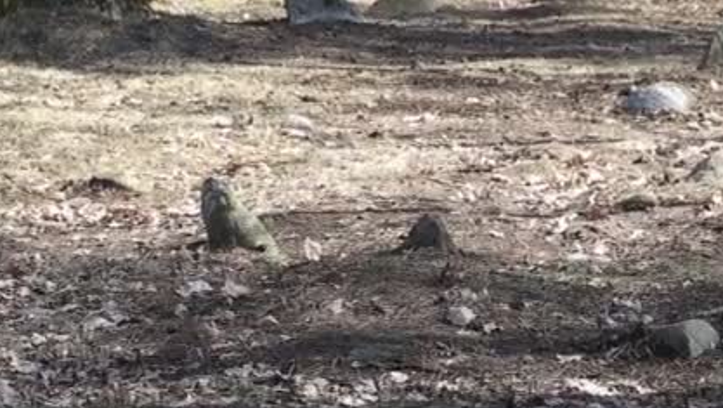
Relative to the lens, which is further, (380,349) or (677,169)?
(677,169)

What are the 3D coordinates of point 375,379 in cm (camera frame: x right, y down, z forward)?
(4, 50, 544)

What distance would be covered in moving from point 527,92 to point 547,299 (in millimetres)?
4985

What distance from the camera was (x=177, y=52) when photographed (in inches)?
475

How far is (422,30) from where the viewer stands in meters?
14.2

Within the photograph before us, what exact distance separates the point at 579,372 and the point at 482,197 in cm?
269

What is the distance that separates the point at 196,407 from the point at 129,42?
7.12 metres

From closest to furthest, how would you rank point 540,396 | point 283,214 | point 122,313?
1. point 540,396
2. point 122,313
3. point 283,214

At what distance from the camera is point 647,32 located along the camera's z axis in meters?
14.3

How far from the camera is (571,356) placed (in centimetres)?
569

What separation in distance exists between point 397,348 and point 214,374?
0.56m

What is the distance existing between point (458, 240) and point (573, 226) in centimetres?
59

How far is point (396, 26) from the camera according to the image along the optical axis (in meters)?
14.4

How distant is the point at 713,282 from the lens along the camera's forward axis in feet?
21.3

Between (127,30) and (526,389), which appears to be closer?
(526,389)

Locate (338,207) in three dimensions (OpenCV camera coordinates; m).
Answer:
(-0.09, 0.01, 7.94)

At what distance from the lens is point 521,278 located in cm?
655

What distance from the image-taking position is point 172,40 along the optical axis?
486 inches

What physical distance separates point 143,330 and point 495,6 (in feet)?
35.8

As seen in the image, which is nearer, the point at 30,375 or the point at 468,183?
the point at 30,375

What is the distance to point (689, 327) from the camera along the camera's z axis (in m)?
5.69

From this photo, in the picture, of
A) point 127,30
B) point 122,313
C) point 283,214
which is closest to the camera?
point 122,313

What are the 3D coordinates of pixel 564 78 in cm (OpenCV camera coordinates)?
(126, -77, 1183)
